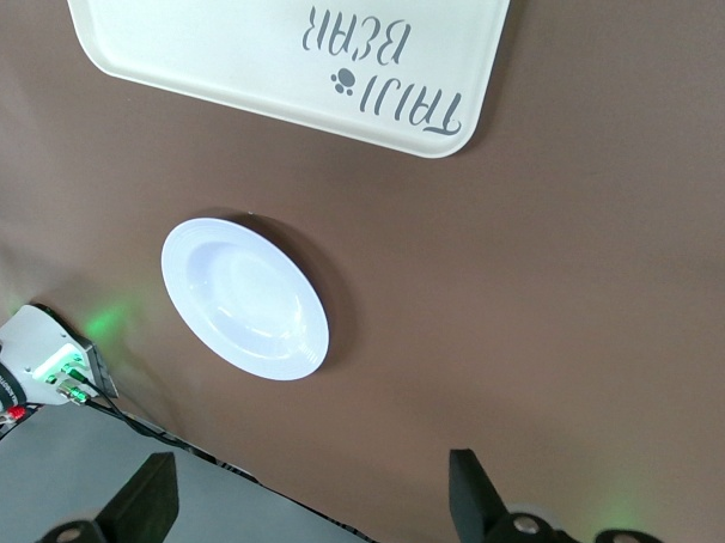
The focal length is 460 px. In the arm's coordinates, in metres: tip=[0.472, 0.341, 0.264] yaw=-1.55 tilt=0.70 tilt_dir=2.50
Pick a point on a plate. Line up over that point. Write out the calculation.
Plate: at (242, 296)
Where the gripper would land: (485, 178)
Offset right in the image ≈ -0.250 m
Offset up in the image ≈ -0.191 m
Image right, in the arm's axes = (cos(yaw), sin(yaw)) = (cos(-1.55), sin(-1.55)) = (0.021, -1.000)
Image up, in the arm's axes = (-sin(yaw), cos(yaw)) = (1.000, 0.021)
Move = offset right × image right + offset up × image up = -0.250 × (0.021, -1.000) + (-0.191) × (1.000, 0.021) = (-0.196, 0.246) m
New position = tip + move = (0.472, 0.341) + (-0.196, 0.246) = (0.276, 0.587) m
Length of the move = √((-0.196)² + 0.246²) = 0.315 m
Lined up already (within 0.02 m)? 0.315 ≥ 0.02, so no
